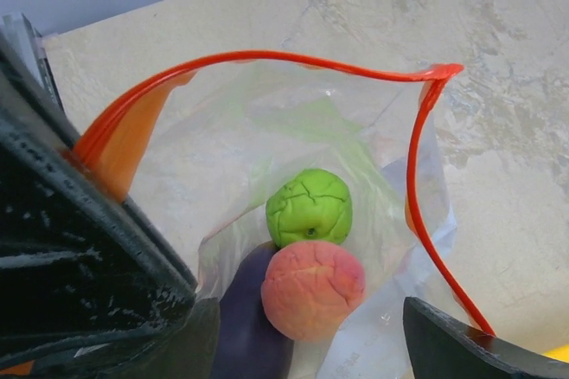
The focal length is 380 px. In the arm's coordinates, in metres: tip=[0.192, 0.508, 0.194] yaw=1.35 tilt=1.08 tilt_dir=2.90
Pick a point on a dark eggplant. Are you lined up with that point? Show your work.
Dark eggplant: at (252, 359)
Spot straight below the gripper: (305, 318)
Offset right in the image ≈ -0.032 m
Offset up in the image ≈ -0.023 m
Image right, in the arm's axes = (cos(yaw), sin(yaw)) = (cos(1.35), sin(1.35)) = (0.219, 0.976)
Image up, in the arm's axes = (-sin(yaw), cos(yaw)) = (-0.976, 0.219)
Move = offset right * image right + offset up * image up = -0.032 * (0.219, 0.976) + (-0.023) * (-0.976, 0.219) = (0.015, -0.036) m
New position = tip + move = (0.192, 0.508) + (0.015, -0.036) = (0.207, 0.472) m
Distance to move = sqrt(0.015^2 + (-0.036)^2) = 0.039 m
Lined up (within 0.02 m)? 0.039 >= 0.02, so no
